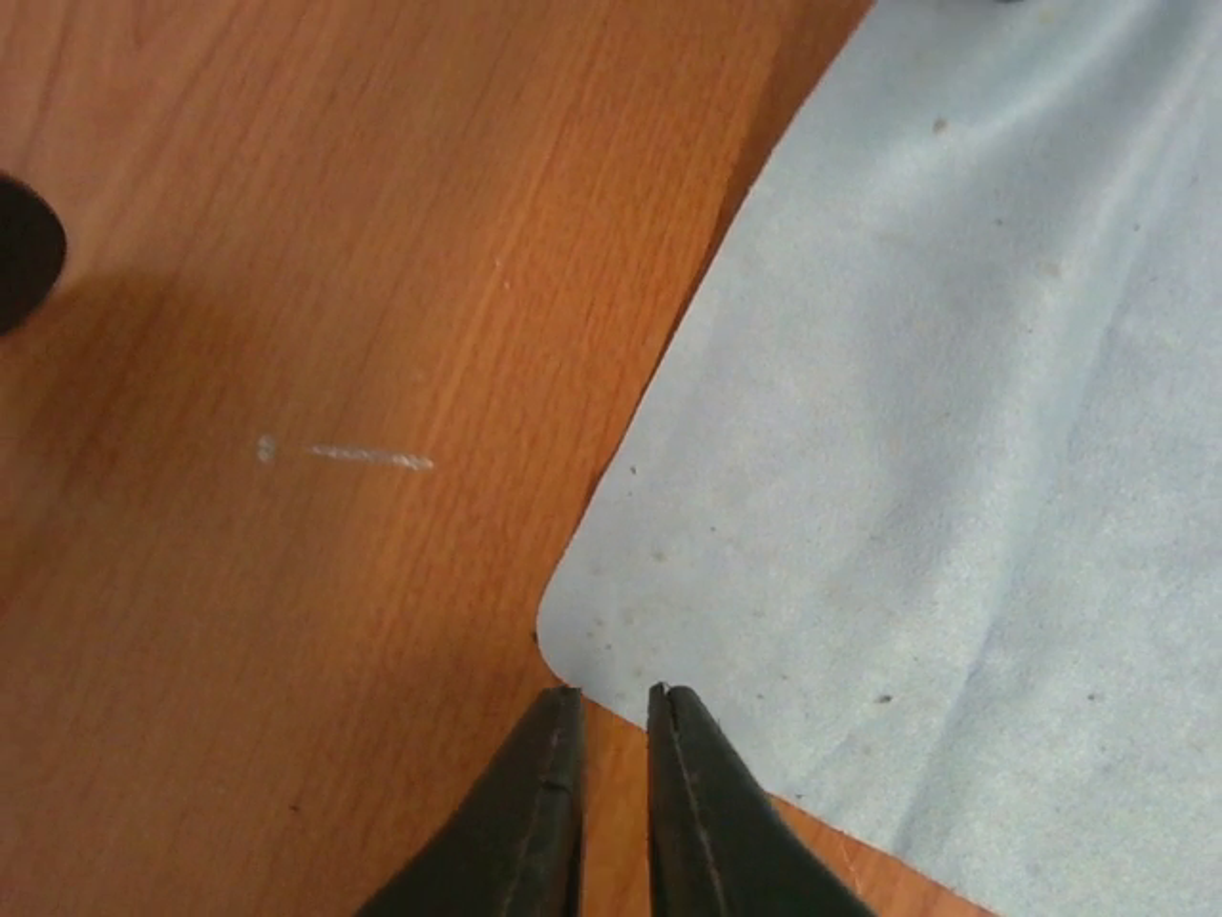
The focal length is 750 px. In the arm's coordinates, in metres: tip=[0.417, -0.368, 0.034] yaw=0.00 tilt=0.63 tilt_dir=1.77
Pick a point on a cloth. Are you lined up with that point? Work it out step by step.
Cloth: at (905, 514)
Where the gripper would land if lowered straight down: (634, 711)
Offset right in the image ≈ 0.042 m
Offset up in the image ≈ 0.029 m
Image right, in the arm's axes = (cos(yaw), sin(yaw)) = (cos(0.00), sin(0.00)) = (1.000, 0.000)
Image up, in the arm's axes = (-sin(yaw), cos(yaw)) = (0.000, 1.000)
Move = offset right × image right + offset up × image up = 0.042 × (1.000, 0.000) + 0.029 × (0.000, 1.000) = (0.042, 0.029) m
New position = tip + move = (0.417, -0.368) + (0.042, 0.029) = (0.459, -0.339) m
Length of the move = √(0.042² + 0.029²) = 0.051 m
Lined up (within 0.02 m)? 0.051 ≥ 0.02, so no
